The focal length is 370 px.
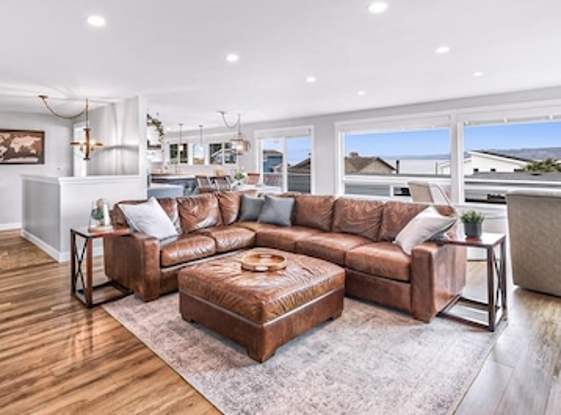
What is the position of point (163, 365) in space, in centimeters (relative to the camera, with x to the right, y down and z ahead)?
(-75, 97, 234)

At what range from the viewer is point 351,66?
13.1ft

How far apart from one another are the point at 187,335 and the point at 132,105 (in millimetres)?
4190

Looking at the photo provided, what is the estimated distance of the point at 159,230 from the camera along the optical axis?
11.4 feet

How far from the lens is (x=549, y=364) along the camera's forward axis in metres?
2.73

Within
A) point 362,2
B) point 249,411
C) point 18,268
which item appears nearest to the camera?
point 249,411

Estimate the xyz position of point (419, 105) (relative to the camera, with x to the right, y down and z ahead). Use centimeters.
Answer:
(225, -177, 649)

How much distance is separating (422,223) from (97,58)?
136 inches

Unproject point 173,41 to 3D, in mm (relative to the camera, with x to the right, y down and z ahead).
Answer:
(-958, -1474, 2993)

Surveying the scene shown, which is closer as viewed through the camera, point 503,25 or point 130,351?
point 130,351

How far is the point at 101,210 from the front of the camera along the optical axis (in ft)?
11.0

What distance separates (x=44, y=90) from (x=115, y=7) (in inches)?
129

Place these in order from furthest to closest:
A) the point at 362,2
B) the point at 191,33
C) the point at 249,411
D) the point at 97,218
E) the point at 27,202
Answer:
the point at 27,202 > the point at 97,218 > the point at 191,33 > the point at 362,2 > the point at 249,411

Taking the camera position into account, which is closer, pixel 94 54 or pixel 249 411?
pixel 249 411

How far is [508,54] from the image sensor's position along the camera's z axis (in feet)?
12.2

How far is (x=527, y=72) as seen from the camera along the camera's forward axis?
4.50 m

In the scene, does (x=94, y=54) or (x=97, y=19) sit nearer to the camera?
(x=97, y=19)

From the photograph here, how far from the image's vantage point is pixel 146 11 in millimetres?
2346

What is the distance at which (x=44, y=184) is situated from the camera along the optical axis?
4748mm

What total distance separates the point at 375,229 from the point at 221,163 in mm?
7072

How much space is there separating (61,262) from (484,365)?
14.2 feet

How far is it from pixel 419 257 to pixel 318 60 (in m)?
2.08

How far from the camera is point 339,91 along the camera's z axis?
535 centimetres
